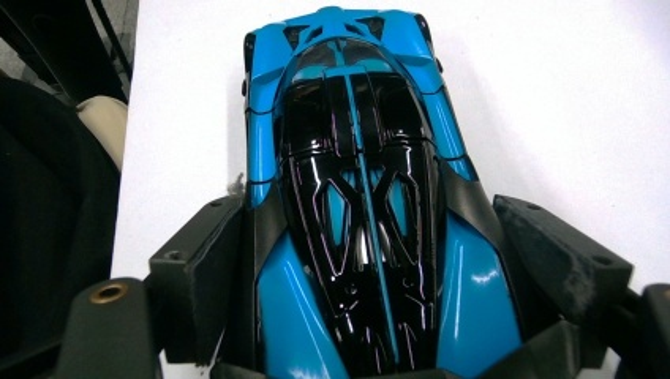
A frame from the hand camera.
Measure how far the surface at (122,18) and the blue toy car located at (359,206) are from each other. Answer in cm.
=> It comes to 160 centimeters.
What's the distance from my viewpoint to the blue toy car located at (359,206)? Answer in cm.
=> I'd estimate 8 centimeters.
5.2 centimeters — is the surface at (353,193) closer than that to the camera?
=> No
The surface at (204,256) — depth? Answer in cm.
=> Estimated at 7 centimeters.
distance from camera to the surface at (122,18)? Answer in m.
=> I'd say 1.29 meters.
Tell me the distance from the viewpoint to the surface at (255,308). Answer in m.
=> Around 0.07 meters.
